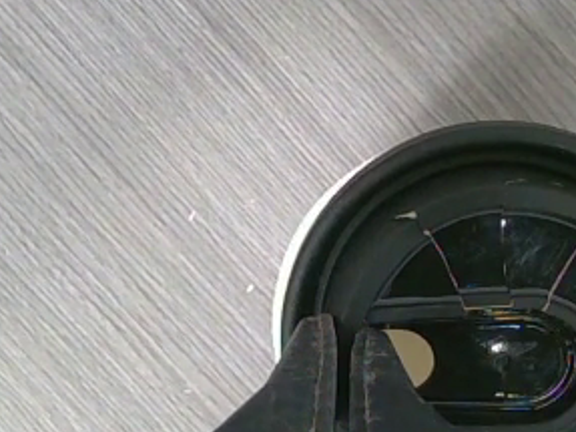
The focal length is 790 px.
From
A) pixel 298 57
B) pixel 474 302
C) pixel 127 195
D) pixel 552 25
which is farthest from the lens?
pixel 127 195

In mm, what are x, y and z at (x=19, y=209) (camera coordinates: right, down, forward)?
(-104, -2, 315)

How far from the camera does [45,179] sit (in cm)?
31.1

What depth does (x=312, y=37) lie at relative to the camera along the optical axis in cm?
28.1

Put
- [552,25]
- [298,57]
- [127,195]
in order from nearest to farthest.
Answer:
[552,25]
[298,57]
[127,195]

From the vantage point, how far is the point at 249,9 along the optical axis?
11.20 inches

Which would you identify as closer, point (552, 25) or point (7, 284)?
point (552, 25)

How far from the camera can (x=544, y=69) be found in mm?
266

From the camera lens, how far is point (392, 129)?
0.280m

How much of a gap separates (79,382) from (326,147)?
138 mm

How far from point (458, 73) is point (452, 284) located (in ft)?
0.481

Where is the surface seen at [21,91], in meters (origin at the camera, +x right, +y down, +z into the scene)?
(-0.100, -0.047, 0.308)

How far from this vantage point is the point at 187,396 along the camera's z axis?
311mm

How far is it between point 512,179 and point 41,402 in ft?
0.807

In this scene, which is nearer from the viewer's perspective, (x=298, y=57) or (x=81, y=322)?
(x=298, y=57)

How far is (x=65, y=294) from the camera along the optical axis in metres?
0.316

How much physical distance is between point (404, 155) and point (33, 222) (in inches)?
8.03

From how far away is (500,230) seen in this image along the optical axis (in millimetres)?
140

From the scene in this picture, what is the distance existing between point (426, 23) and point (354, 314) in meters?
0.158

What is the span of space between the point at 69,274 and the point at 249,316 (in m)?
0.074

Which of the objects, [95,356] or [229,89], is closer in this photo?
[229,89]

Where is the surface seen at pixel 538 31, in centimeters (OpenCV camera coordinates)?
(8.6, -6.3, 26.4)

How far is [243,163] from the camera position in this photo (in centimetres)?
29.3
